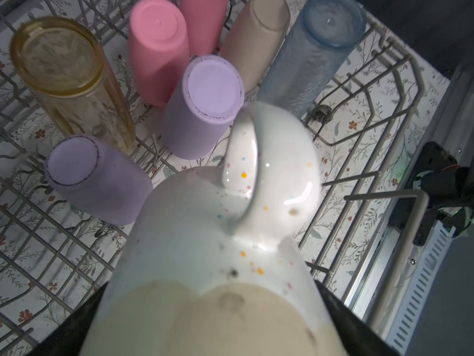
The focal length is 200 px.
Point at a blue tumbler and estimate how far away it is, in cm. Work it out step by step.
Position in the image: (328, 27)
Endpoints: (286, 39), (338, 68)
Span in pixels = √((338 - 286)² + (68 - 39)²) = 60 px
Physical span ≈ 6.4 cm
Distance from the camera = focal length × physical span / span in pixels = 200 × 6.4 / 60 = 21.3 cm
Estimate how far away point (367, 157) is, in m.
0.388
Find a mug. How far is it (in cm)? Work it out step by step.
Position in the image: (159, 52)
Endpoints: (129, 54), (188, 50)
Span in pixels = √((188 - 129)² + (54 - 50)²) = 59 px
Physical span ≈ 6.6 cm
Distance from the camera = focal length × physical span / span in pixels = 200 × 6.6 / 59 = 22.4 cm
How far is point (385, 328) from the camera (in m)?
0.336
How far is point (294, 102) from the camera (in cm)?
27.1
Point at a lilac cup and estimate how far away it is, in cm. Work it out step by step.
Position in the image: (91, 173)
Endpoints: (80, 208), (114, 148)
Span in pixels = √((114 - 80)² + (208 - 148)²) = 69 px
Physical span ≈ 6.1 cm
Distance from the camera = focal length × physical span / span in pixels = 200 × 6.1 / 69 = 17.7 cm
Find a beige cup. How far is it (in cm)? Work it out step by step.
Position in the image: (257, 31)
Endpoints: (231, 28), (276, 51)
Span in pixels = √((276 - 231)² + (51 - 28)²) = 51 px
Physical span ≈ 6.4 cm
Distance from the camera = focal length × physical span / span in pixels = 200 × 6.4 / 51 = 25.1 cm
